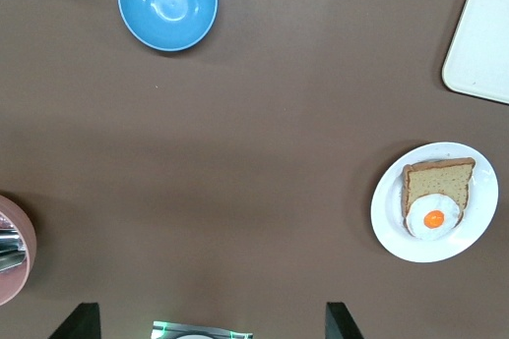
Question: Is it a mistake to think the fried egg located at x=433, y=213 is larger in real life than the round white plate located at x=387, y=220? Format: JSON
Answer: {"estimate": "yes"}

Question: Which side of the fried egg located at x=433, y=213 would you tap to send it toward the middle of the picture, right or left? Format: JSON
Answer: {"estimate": "right"}

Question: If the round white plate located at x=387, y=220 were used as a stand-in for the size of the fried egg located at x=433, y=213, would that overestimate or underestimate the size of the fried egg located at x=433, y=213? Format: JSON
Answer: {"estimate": "overestimate"}

